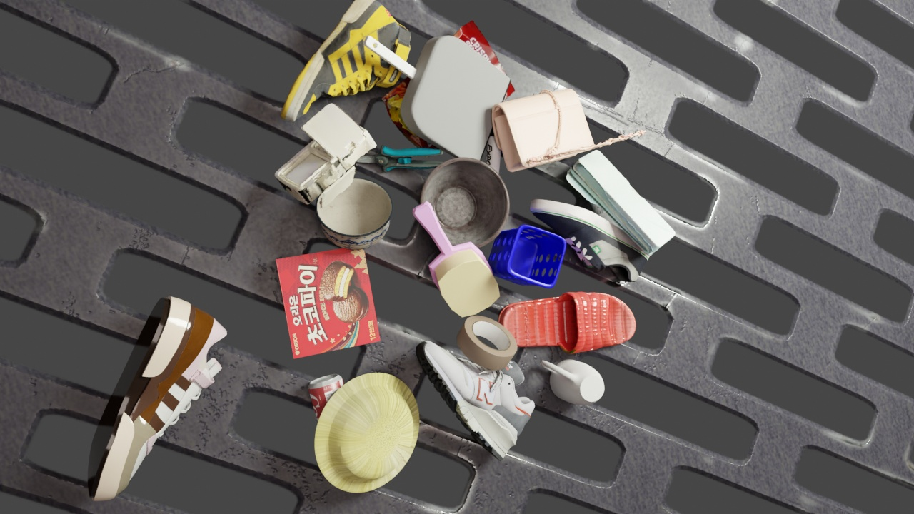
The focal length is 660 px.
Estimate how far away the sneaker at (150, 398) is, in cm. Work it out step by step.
Edges: (185, 300), (102, 501)
Physical size across the line of sight ≈ 31.0 cm
Apparent size = sqrt((185 - 102)^2 + (501 - 300)^2) = 217 px
Distance = focal length * physical size / apparent size = 660 * 31.0 / 217 = 94.3 cm
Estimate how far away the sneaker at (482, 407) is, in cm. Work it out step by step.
Edges: (423, 341), (515, 445)
Physical size across the line of sight ≈ 22.5 cm
Apparent size = sqrt((515 - 423)^2 + (445 - 341)^2) = 139 px
Distance = focal length * physical size / apparent size = 660 * 22.5 / 139 = 106.8 cm
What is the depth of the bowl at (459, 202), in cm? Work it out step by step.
Edges: (459, 157), (459, 244)
Physical size across the line of sight ≈ 14.0 cm
Apparent size = 244 - 157 = 87 px
Distance = focal length * physical size / apparent size = 660 * 14.0 / 87 = 106.2 cm
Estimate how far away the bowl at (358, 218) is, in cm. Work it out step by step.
Edges: (327, 237), (387, 193)
Physical size across the line of sight ≈ 11.6 cm
Apparent size = sqrt((387 - 327)^2 + (237 - 193)^2) = 74 px
Distance = focal length * physical size / apparent size = 660 * 11.6 / 74 = 103.5 cm
